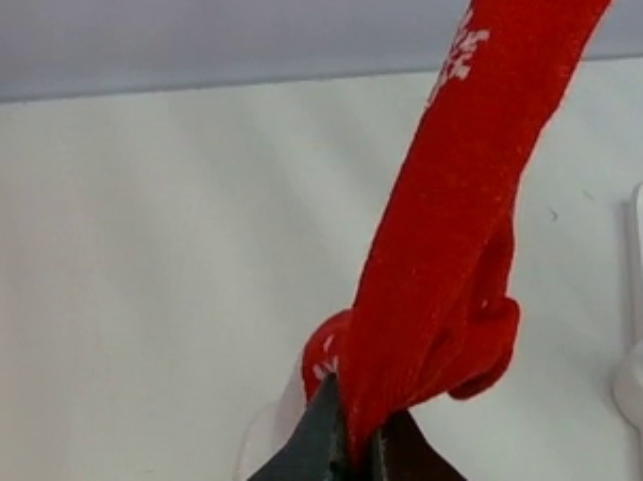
Find the real distance, not the image one, between the surface at [279, 220] and the red sock at [512, 88]. Tell me briefly.
Roughly 45.3cm.

How much distance separates the camera from the red sock at [512, 88]? Tell me briefly.
10.5cm.

Out of the surface at [607, 111] and the surface at [175, 156], which is closer in? Answer in a sentence.
That's the surface at [175, 156].

More than 30cm between the camera and the surface at [424, 343]? Reply YES or NO.
NO.

Tell me the distance from the viewpoint to the surface at [116, 79]. Tell me briefly.
Around 67.0cm.

